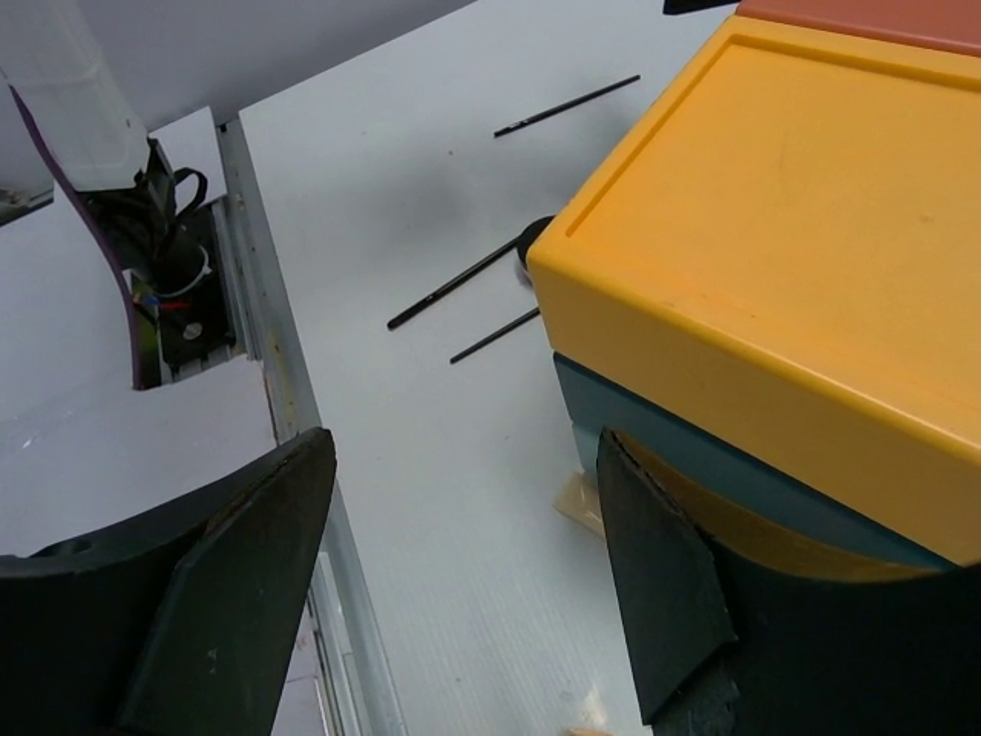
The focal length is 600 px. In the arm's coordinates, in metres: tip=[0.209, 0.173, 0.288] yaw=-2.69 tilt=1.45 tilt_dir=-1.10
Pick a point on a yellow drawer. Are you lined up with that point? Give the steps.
Yellow drawer: at (764, 267)
Where the gripper would land if lowered straight down: (567, 630)
Error right in the image ~ 0.095 m
Error up in the image ~ 0.076 m
Image right, in the arm's axes = (cos(yaw), sin(yaw)) = (cos(-2.69), sin(-2.69)) = (-0.900, -0.436)
Image up, in the arm's axes = (-sin(yaw), cos(yaw)) = (0.436, -0.900)
Move = error right * image right + error up * image up = 0.095 * (-0.900, -0.436) + 0.076 * (0.436, -0.900) = (-0.052, -0.110) m
Target = tip + move = (0.209, 0.173) + (-0.052, -0.110) = (0.157, 0.063) m
Length of the move = sqrt((-0.052)**2 + (-0.110)**2) = 0.122 m
Lined up (within 0.02 m)? 0.122 >= 0.02, so no
